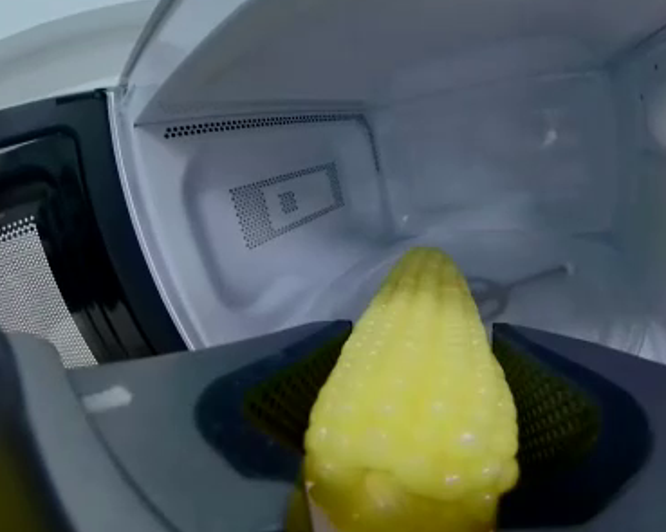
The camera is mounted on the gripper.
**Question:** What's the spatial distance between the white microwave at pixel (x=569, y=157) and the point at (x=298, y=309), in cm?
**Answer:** 31.6 cm

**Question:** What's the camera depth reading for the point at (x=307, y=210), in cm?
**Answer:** 30.6 cm

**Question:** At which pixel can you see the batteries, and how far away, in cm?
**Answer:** batteries not visible

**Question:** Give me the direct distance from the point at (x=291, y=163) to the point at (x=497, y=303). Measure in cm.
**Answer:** 23.3 cm

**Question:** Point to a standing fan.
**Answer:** no standing fan visible

